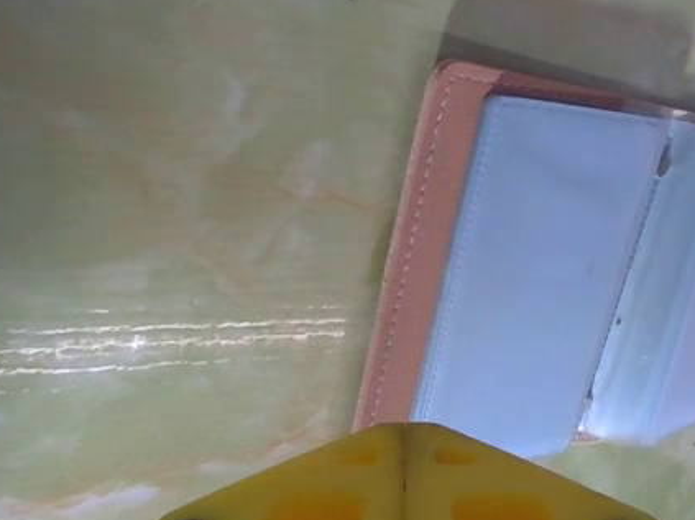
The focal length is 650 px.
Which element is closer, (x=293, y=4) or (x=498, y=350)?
(x=293, y=4)

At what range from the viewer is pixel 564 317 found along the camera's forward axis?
0.526 feet

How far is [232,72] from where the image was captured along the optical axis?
111 millimetres

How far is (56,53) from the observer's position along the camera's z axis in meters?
0.099

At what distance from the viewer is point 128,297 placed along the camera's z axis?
0.119 metres

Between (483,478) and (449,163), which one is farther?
(449,163)

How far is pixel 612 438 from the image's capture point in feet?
0.627

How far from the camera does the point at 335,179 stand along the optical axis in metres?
0.129

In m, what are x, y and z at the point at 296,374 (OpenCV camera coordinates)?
(-0.011, 0.025, 0.143)

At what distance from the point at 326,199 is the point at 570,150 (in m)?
0.057

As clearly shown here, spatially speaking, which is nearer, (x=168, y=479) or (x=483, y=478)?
(x=483, y=478)

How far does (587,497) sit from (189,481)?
9.5 centimetres

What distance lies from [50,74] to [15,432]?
0.207 ft

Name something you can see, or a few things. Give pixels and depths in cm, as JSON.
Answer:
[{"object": "card holder", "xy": [612, 282], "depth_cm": 16.4}]

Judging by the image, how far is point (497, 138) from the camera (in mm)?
132

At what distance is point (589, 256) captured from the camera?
0.156 meters

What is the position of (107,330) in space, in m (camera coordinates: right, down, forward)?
(-0.043, 0.012, 0.120)

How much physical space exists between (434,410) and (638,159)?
3.08 inches
